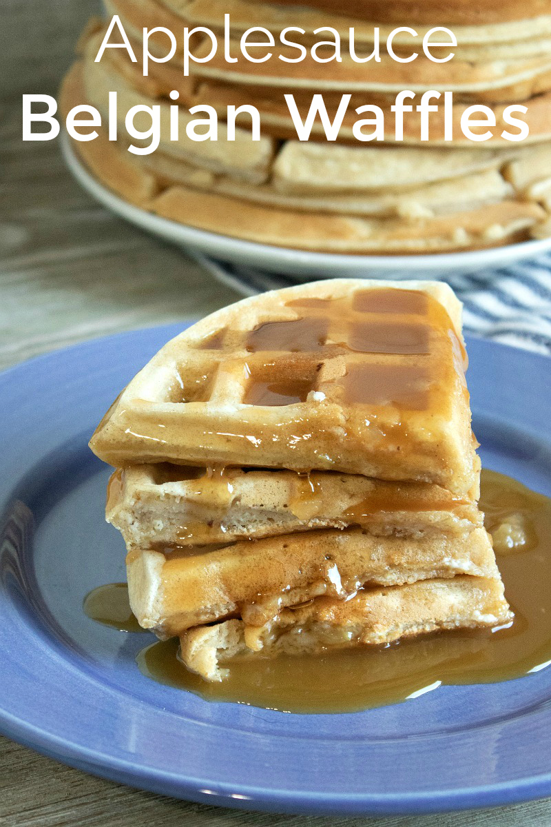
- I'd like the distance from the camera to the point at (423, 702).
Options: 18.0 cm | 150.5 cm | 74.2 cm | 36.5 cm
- 36.5 cm
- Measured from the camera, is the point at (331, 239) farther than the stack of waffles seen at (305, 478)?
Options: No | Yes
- Yes
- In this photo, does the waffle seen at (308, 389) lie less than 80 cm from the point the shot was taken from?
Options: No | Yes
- Yes
